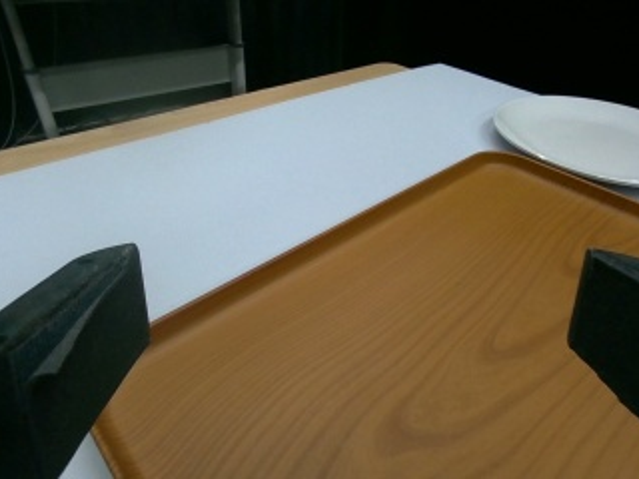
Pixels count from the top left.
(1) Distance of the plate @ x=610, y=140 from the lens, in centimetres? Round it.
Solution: 44 cm
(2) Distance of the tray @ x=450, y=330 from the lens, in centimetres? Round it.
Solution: 24 cm
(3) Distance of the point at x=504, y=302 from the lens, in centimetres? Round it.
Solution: 26 cm
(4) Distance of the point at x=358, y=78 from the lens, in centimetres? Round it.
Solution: 64 cm
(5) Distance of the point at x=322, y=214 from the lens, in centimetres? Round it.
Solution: 33 cm
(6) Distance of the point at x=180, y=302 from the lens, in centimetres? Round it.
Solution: 25 cm
